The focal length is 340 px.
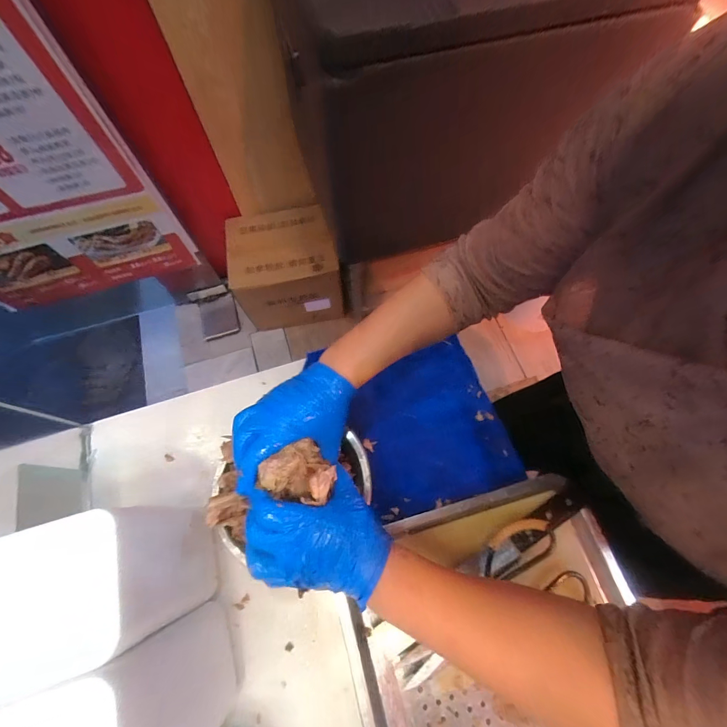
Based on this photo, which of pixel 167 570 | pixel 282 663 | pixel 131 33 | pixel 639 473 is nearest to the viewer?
pixel 639 473

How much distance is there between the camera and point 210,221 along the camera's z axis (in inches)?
57.56

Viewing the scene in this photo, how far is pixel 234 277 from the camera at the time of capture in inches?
45.51

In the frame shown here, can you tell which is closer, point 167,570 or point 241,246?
point 167,570

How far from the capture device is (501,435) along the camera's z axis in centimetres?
51.3

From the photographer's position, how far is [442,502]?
18.95 inches

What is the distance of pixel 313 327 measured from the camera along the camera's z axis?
4.731 feet

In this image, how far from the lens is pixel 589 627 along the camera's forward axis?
0.248 m

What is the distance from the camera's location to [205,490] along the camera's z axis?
49.6 cm

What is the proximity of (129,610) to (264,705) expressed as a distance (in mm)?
254

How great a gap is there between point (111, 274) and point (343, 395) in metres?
1.276

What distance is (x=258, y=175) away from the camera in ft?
3.925

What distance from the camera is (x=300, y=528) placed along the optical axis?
298mm

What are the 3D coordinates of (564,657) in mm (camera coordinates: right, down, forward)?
(139, 203, 234)

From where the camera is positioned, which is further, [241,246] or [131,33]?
[241,246]

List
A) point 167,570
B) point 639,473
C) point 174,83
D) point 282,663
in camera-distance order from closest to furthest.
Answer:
point 639,473 < point 167,570 < point 282,663 < point 174,83

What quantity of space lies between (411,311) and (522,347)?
1.112 meters

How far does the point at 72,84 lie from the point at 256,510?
107.2 centimetres

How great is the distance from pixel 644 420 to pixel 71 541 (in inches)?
18.14

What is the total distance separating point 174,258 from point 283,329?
470 millimetres

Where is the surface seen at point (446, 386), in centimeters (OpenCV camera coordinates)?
(13.5, 3.7, 54.7)

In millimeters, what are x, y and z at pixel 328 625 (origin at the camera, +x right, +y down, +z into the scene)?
(-44, 333, 429)
